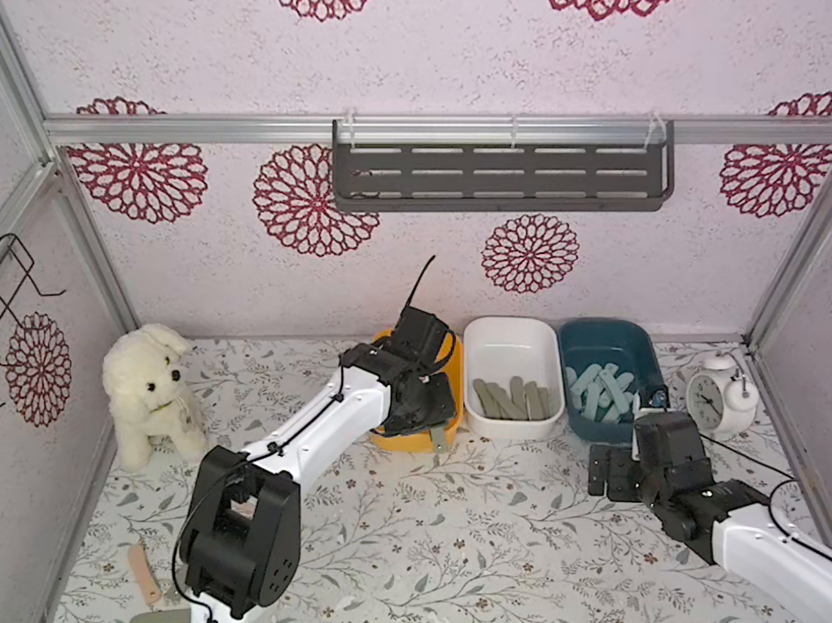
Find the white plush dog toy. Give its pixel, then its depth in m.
(152, 409), 0.966 m
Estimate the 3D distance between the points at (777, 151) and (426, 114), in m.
0.540
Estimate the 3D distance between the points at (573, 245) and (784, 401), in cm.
49.4
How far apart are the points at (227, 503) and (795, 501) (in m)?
0.868
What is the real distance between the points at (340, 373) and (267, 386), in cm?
52.8
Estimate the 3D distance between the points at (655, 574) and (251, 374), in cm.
75.1
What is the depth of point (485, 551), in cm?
96.3
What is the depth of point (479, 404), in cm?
113.3
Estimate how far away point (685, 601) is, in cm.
91.8
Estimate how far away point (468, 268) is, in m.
1.169
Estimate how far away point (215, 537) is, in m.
0.583
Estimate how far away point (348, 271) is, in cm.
116.5
